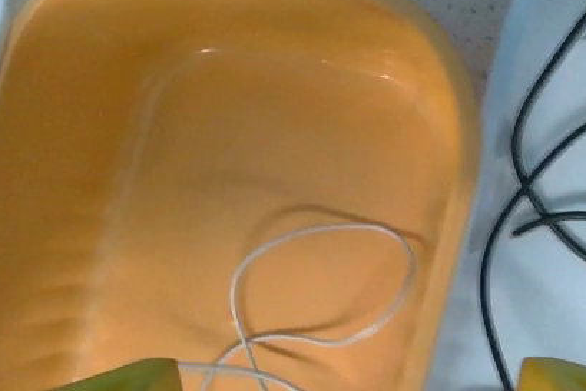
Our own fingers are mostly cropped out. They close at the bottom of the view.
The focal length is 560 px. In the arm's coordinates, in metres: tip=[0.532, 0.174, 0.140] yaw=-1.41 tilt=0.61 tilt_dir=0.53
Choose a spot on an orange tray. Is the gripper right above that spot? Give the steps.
Orange tray: at (199, 105)
Going straight down, the gripper lands at: (398, 334)
Gap right in the picture: about -0.091 m
Gap up in the picture: about 0.081 m
Picture right, in the arm's axes = (cos(yaw), sin(yaw)) = (cos(-1.41), sin(-1.41)) = (0.160, -0.987)
Picture up, in the arm's axes = (-sin(yaw), cos(yaw)) = (0.987, 0.160)
Move = gap right * picture right + gap up * picture up = -0.091 * (0.160, -0.987) + 0.081 * (0.987, 0.160) = (0.065, 0.103) m
Target = tip + move = (0.532, 0.174) + (0.065, 0.103) = (0.597, 0.277) m
Length of the move = sqrt(0.065^2 + 0.103^2) = 0.122 m
Lined up (within 0.02 m)? 0.122 >= 0.02, so no
